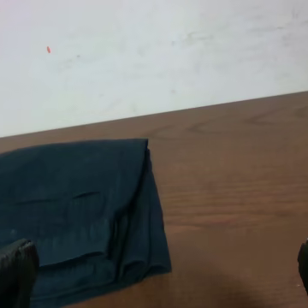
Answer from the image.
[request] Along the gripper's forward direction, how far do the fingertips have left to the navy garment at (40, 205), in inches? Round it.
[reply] 7 in more.
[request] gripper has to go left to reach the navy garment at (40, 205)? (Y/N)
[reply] Y
